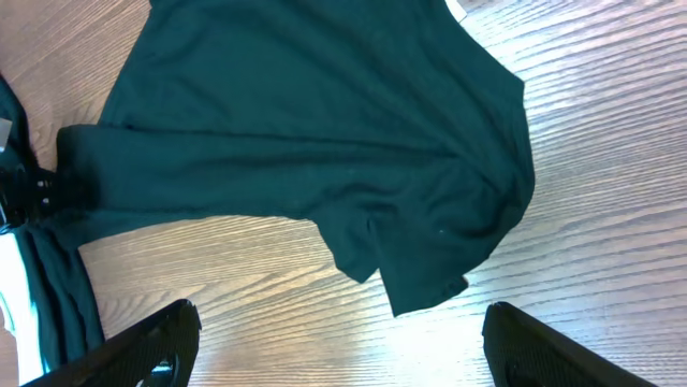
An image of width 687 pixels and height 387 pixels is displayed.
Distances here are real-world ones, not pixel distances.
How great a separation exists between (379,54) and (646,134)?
223mm

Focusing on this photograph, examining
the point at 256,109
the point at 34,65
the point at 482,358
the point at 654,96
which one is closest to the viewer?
the point at 654,96

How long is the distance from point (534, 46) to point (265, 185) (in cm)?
28.7

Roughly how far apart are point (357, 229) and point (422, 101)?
13.7 centimetres

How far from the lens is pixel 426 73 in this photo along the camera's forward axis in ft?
1.021

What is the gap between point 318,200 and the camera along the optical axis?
36.8 cm

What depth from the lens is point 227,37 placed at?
382 millimetres

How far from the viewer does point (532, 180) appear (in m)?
0.295

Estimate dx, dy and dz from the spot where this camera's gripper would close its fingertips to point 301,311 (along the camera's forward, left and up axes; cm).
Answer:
(31.0, 4.6, -10.4)

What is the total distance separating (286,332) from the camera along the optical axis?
418mm

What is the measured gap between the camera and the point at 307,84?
0.356m

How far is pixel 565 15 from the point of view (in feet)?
0.889

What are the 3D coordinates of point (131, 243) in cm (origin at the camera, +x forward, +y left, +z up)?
(49.5, 29.9, -7.4)

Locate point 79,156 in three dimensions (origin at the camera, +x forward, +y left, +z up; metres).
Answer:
(0.483, 0.365, 0.050)

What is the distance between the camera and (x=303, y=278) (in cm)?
39.7

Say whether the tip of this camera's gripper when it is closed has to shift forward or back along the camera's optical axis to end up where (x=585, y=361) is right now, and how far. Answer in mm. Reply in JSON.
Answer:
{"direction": "back", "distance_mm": 34}

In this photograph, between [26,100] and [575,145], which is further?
[26,100]

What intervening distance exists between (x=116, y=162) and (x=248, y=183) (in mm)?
212

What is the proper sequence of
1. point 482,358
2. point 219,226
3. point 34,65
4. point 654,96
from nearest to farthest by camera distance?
point 654,96, point 482,358, point 219,226, point 34,65

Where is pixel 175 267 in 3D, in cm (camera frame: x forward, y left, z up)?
(47.1, 22.4, -10.2)

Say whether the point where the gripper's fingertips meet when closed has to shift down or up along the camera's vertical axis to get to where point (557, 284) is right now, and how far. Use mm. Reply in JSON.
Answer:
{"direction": "down", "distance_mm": 45}

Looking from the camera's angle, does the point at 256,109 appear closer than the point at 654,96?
No

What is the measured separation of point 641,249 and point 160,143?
0.507 metres

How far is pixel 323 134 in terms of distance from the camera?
357mm

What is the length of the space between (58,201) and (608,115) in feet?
2.116

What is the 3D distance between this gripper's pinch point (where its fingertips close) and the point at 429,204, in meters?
0.244

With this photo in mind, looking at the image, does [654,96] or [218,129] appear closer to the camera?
[654,96]
